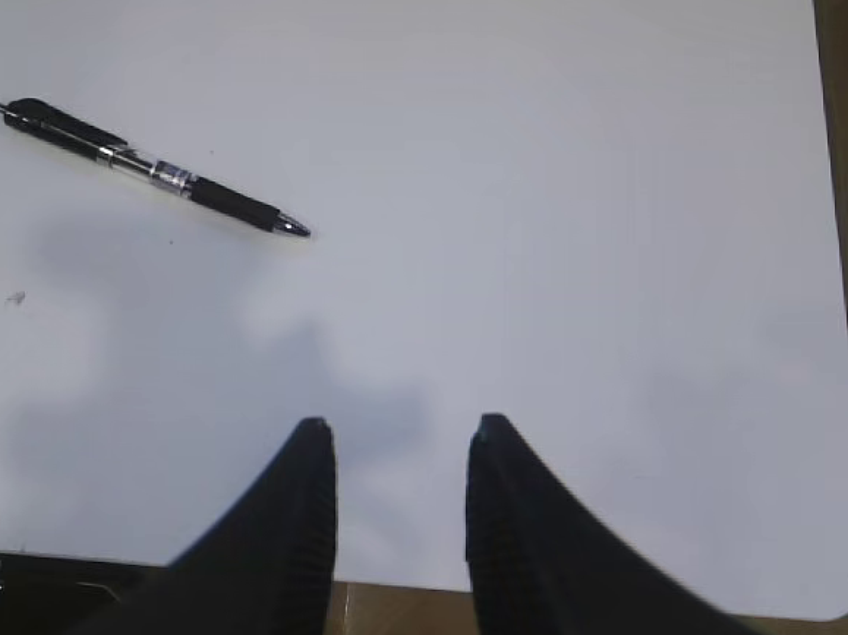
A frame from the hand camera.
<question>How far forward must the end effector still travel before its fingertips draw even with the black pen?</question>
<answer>217 millimeters.</answer>
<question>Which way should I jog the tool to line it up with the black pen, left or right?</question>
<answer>Left.</answer>
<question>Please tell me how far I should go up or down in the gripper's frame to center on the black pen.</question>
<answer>Up 12 millimeters.</answer>
